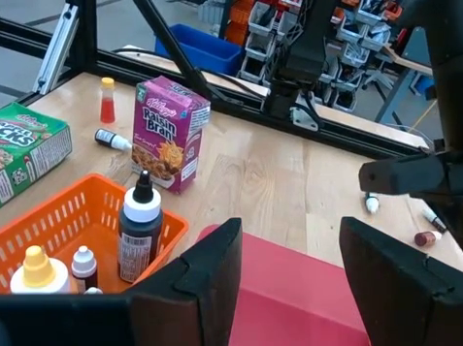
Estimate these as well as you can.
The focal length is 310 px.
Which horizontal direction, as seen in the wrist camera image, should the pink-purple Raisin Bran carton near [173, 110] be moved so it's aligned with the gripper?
right
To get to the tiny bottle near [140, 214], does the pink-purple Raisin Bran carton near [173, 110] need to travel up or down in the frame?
down
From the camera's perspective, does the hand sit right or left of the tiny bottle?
right
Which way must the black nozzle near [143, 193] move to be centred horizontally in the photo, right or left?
right
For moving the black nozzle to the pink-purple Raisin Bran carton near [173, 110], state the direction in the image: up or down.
up
